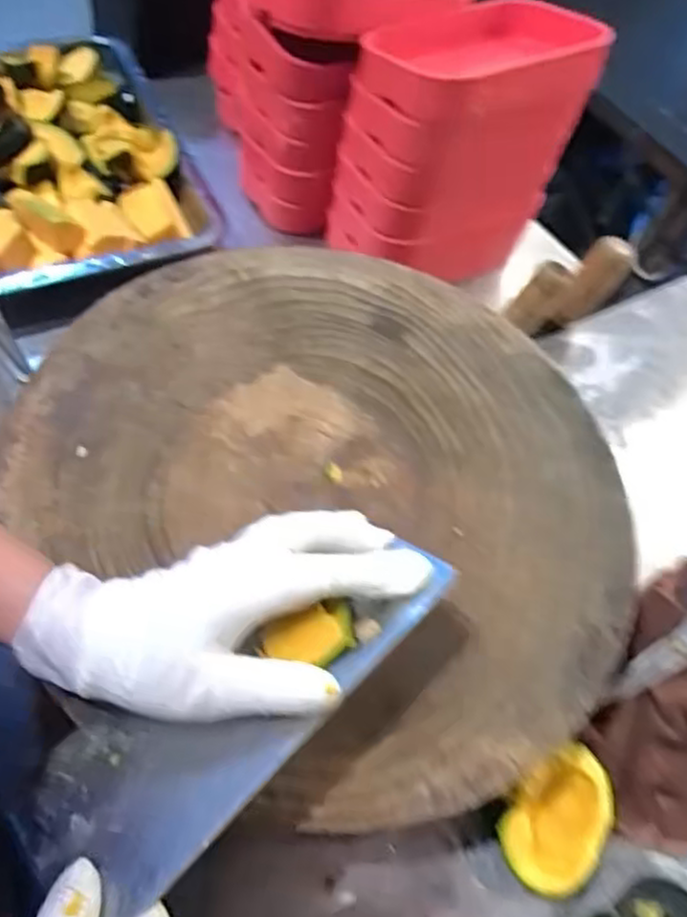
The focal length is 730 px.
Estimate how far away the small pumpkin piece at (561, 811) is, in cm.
45.1
